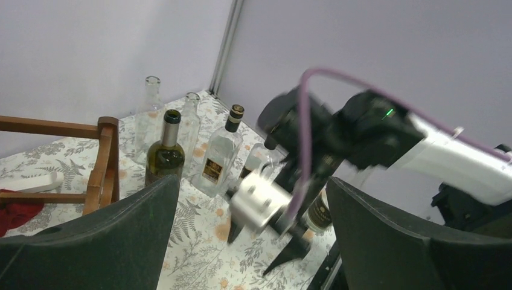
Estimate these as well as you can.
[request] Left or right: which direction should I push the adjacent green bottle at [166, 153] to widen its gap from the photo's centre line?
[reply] Left.
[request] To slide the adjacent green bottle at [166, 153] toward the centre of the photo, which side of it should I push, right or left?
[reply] Left.
